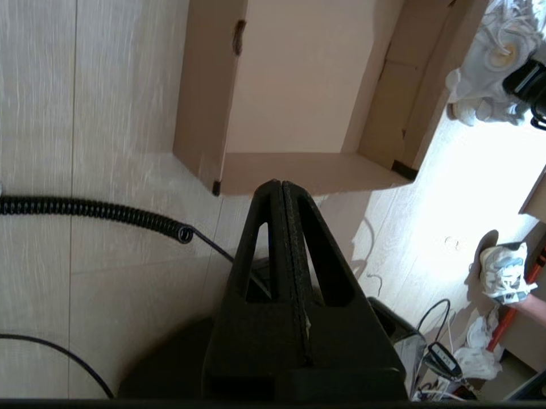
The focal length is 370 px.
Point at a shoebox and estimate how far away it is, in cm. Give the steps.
Position in the image: (313, 98)
Edges: (179, 97), (447, 97)
Size in the image = 447 − 179 = 268 px
True size ≈ 35.2 cm
Distance from the camera = focal length × true size / size in the image = 370 × 35.2 / 268 = 48.6 cm
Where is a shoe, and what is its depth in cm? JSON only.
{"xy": [507, 288], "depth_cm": 108.6}
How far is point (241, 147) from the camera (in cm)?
51.9
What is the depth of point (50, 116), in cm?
39.0
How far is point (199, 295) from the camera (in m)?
0.623
